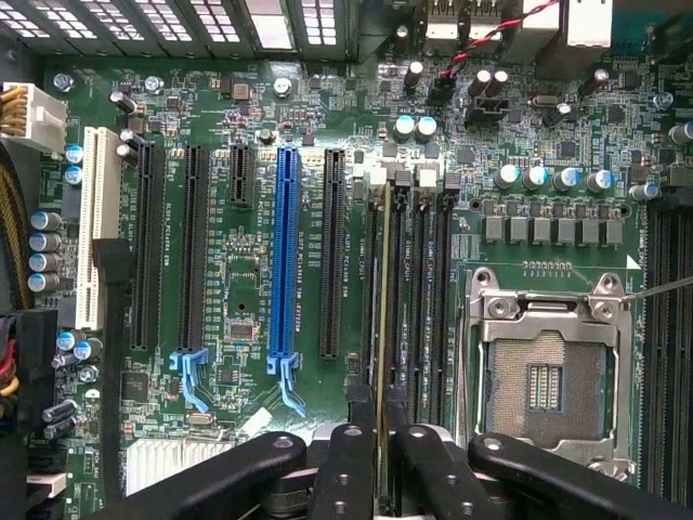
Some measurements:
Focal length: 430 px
From the look of it, the processor socket at [544, 379] is 19 centimeters from the camera.
In camera coordinates, the ram at [381, 291] has a depth of 19 centimeters.
Pixel [166, 449] sits 18 centimeters from the camera.
From the viewpoint of this photo, pixel [300, 185] is 19 centimeters away.
In camera coordinates, pixel [151, 249] has a depth of 19 centimeters.
